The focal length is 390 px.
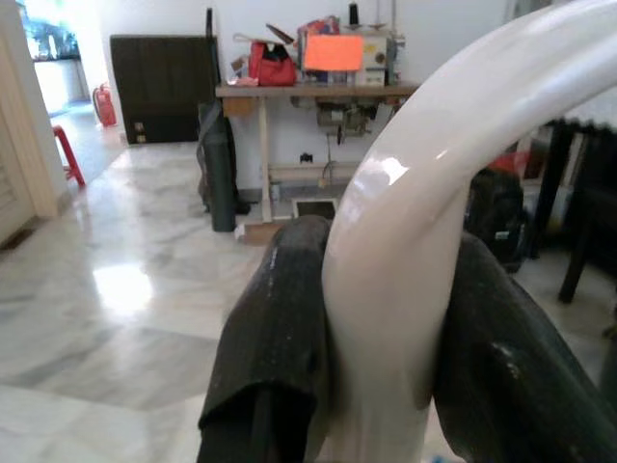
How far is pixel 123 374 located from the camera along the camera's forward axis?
102.2 centimetres

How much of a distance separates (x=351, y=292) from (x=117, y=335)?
129.0 centimetres

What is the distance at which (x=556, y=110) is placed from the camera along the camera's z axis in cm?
6.5

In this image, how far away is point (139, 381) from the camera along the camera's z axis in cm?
100.3

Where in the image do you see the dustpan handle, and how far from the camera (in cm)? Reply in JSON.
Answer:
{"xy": [415, 240], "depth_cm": 5.5}

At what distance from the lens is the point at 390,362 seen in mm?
63

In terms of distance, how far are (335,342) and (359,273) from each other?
15mm

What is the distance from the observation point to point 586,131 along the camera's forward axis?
126.8cm

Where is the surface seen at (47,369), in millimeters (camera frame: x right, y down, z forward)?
(-702, 392, 1035)

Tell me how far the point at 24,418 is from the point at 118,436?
241 millimetres

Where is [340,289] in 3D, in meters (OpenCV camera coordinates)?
(0.005, 0.010, 0.060)

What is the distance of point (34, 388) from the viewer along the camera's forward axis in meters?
0.983

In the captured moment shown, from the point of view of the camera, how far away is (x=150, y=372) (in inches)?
40.53

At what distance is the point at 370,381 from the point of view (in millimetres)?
65

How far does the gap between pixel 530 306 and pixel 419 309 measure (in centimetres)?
2.2
